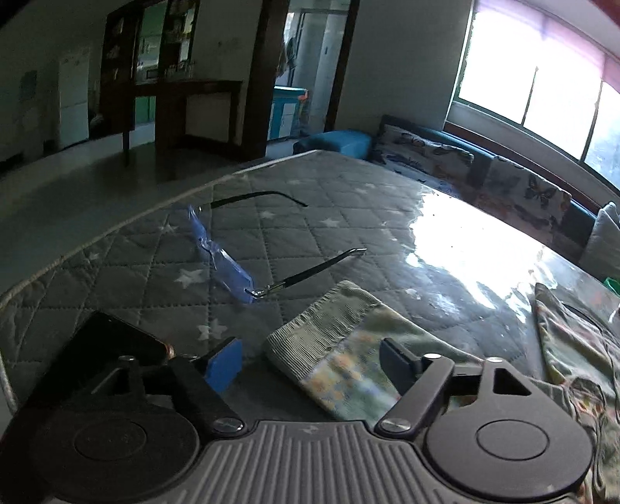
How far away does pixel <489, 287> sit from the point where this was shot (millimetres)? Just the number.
294
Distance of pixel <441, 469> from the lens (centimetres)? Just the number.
4.1
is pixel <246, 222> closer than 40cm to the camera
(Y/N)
Y
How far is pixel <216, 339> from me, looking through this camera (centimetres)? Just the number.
18.1
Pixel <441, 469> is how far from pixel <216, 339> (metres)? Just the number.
0.165
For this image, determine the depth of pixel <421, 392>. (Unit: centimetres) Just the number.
7.7
